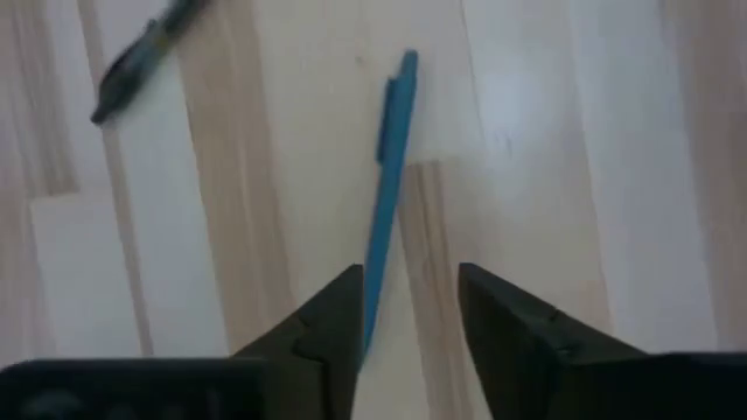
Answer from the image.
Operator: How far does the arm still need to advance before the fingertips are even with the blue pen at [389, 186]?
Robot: 7.0 cm
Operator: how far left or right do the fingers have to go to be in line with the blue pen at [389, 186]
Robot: 0.4 cm left
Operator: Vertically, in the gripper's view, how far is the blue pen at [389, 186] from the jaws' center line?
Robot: 0.6 cm up
